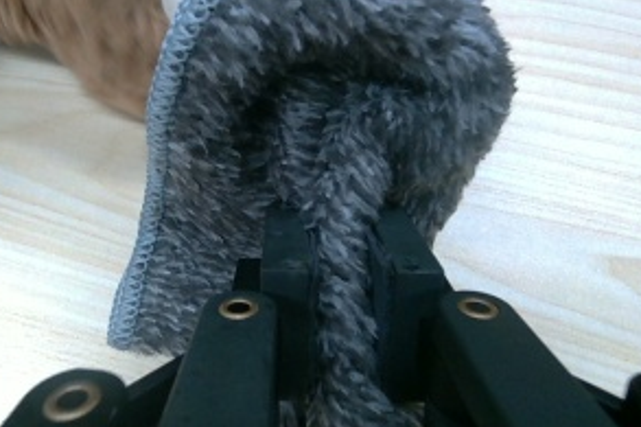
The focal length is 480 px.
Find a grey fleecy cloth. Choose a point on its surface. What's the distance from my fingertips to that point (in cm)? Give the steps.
Where the fingertips would meet: at (327, 228), depth ≈ 11.2 cm
Grey fleecy cloth: at (331, 97), depth ≈ 8.3 cm
Ahead = object depth - fingertip depth = 8.3 - 11.2 = -2.9 cm
Right of the fingertips ≈ -0.2 cm
Down from the fingertips ≈ -2.5 cm
Distance = √(ahead² + right² + down²) = √((-2.9)² + (-0.2)² + (-2.5)²) = 3.8 cm
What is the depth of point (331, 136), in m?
0.08
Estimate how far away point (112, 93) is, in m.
0.18
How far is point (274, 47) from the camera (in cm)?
7.6
